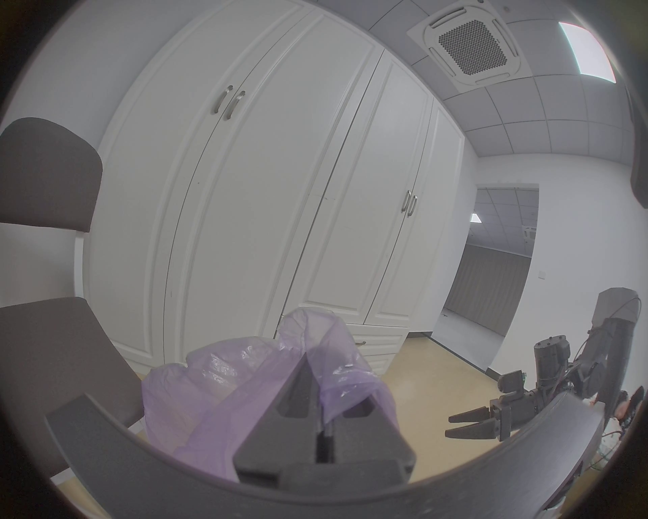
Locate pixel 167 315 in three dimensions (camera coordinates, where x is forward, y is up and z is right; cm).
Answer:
(44.1, -18.4, -51.5)

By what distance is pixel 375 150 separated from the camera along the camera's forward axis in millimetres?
609

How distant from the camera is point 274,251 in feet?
1.802

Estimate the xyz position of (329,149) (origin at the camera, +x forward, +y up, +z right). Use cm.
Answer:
(54.1, 37.7, 2.1)

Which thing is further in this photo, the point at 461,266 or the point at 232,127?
the point at 461,266

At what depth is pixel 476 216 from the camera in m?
3.613

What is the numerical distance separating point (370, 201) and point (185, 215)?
0.633m

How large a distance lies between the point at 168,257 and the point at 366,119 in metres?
0.845

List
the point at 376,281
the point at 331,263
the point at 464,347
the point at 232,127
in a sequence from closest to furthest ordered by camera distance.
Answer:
the point at 232,127, the point at 331,263, the point at 376,281, the point at 464,347

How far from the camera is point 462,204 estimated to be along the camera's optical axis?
6.158 feet

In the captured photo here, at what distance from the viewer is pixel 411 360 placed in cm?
143.4

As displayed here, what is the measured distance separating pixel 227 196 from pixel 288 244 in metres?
0.239

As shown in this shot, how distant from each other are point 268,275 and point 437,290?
2.219m

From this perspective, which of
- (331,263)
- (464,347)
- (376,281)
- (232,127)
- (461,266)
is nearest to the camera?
(232,127)

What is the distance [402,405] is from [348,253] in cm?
100.1

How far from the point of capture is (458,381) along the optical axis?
1.171 m

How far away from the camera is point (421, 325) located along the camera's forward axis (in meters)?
2.018

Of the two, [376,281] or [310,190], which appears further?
[376,281]

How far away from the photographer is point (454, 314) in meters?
4.852

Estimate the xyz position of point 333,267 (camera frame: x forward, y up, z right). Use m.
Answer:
(0.652, -0.031, 0.038)

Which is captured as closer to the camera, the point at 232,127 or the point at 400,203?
the point at 232,127

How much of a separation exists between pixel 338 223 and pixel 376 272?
28.5cm

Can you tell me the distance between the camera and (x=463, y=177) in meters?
1.773
